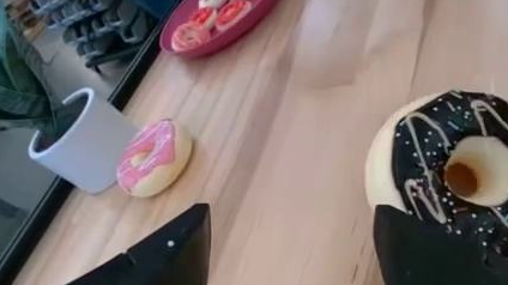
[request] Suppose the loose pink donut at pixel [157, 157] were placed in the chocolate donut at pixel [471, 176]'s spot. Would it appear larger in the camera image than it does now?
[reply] yes
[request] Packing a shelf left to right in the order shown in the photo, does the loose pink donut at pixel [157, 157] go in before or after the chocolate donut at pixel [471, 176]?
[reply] before
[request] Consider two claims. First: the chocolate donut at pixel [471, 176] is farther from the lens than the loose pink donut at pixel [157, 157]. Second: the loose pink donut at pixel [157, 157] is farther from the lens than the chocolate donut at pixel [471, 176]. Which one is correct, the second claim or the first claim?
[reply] the second claim
